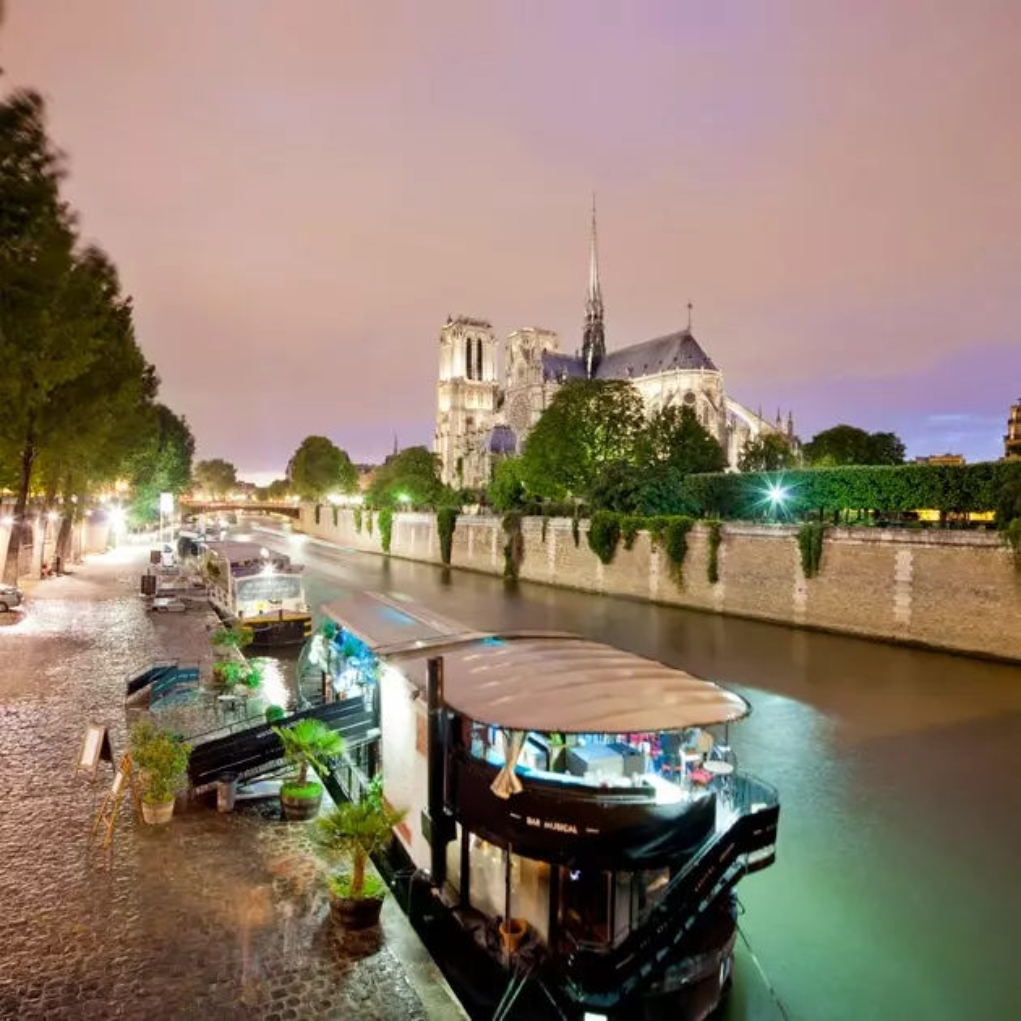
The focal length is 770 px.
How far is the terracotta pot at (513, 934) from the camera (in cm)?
724.2
